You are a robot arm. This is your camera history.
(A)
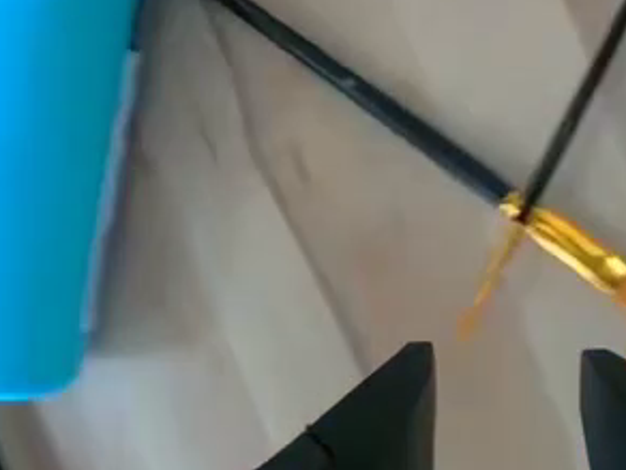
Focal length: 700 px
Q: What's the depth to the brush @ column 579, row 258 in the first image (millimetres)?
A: 181
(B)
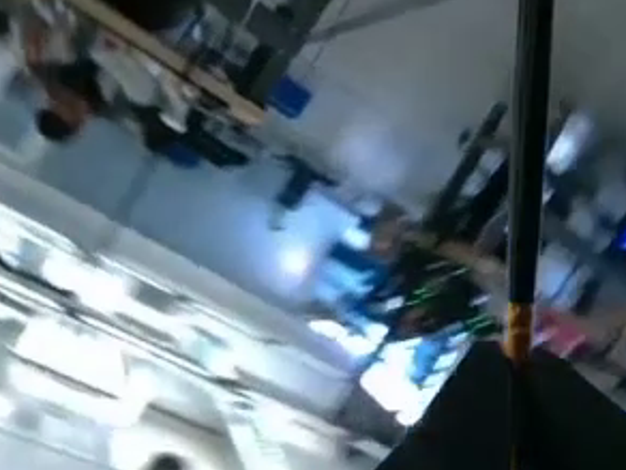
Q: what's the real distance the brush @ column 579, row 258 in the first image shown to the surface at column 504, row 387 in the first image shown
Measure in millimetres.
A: 44
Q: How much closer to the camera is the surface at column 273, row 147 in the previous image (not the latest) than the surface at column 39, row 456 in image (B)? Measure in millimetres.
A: 3947
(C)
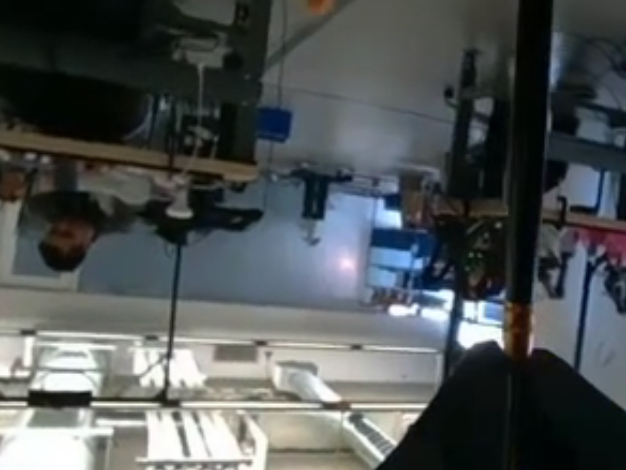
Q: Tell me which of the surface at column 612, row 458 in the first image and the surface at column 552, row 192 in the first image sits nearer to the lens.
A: surface at column 612, row 458 in the first image
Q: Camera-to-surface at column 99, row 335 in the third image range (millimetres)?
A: 5401
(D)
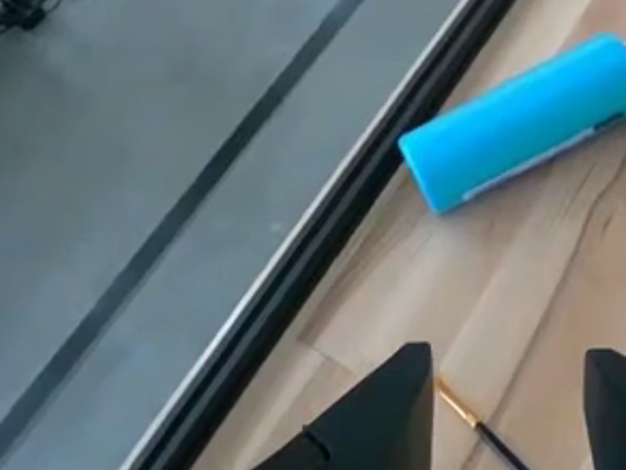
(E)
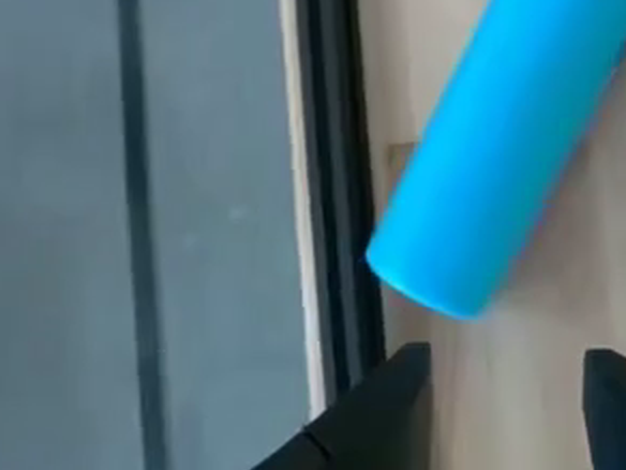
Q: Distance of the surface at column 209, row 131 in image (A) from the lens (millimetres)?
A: 223
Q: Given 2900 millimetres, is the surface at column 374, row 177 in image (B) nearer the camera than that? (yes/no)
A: no
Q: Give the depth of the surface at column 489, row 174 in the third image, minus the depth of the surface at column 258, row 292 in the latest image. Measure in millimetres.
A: 1769
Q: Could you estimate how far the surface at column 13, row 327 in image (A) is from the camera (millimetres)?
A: 204
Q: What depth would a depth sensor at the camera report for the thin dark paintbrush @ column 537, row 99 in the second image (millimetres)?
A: 96
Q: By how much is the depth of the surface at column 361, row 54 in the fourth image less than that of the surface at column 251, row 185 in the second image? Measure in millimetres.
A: 3118
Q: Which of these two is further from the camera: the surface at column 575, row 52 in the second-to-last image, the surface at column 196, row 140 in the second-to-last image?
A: surface at column 196, row 140 in the second-to-last image
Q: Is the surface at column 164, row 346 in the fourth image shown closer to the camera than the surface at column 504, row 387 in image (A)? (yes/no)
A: no
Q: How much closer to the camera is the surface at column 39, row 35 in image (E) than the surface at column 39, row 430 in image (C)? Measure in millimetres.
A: 2901
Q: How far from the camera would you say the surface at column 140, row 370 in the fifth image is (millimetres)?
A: 1636
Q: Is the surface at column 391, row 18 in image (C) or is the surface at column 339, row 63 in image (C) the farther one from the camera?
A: surface at column 339, row 63 in image (C)
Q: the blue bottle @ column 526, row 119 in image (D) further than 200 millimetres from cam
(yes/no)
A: yes
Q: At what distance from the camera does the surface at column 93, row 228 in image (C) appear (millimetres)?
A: 3304
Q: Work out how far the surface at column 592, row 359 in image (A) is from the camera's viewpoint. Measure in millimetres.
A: 95
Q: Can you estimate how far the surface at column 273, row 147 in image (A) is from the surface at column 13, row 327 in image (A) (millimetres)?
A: 86
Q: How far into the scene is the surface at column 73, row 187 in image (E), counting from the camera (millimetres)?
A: 1797
